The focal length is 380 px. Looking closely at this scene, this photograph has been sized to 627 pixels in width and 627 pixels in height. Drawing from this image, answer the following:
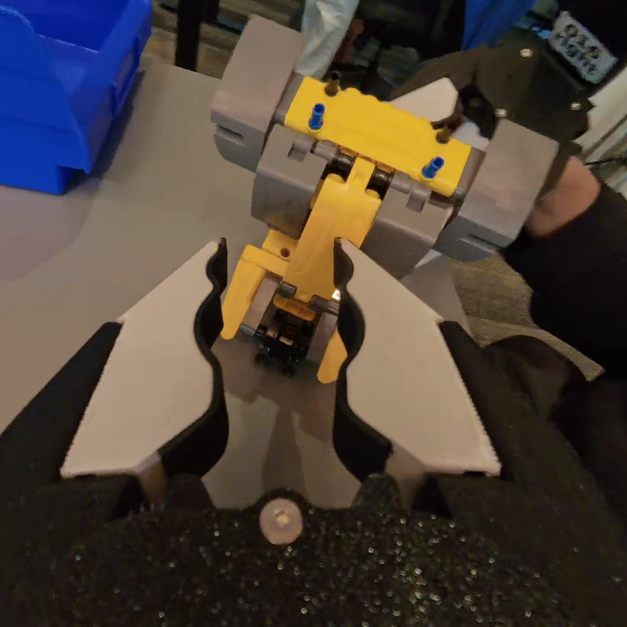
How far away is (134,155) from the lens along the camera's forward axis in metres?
0.249

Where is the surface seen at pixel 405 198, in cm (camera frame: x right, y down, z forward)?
(3.5, -4.6, 14.5)

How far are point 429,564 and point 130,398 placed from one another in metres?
0.056

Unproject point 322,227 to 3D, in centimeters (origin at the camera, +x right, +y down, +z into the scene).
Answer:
(0.3, -3.5, 14.8)

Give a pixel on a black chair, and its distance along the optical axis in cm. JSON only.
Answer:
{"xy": [434, 14], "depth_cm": 160.5}

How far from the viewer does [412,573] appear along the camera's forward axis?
0.051 m

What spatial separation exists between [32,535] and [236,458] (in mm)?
122

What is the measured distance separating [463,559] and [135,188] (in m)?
0.253

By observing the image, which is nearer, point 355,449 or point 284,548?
point 284,548

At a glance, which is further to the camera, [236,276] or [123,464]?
[236,276]

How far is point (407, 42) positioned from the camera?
1719 millimetres

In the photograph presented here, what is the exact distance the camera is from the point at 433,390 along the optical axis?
3.16 inches

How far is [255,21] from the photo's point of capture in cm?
13.8

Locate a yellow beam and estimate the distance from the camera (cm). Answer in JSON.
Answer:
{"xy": [374, 128], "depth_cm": 14.5}

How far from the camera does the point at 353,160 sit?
0.146 meters

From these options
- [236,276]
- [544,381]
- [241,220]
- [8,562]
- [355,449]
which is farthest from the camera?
[544,381]

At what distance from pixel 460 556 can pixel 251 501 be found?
0.425 ft

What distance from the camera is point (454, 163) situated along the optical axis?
148mm

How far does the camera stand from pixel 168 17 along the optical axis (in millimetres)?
1915
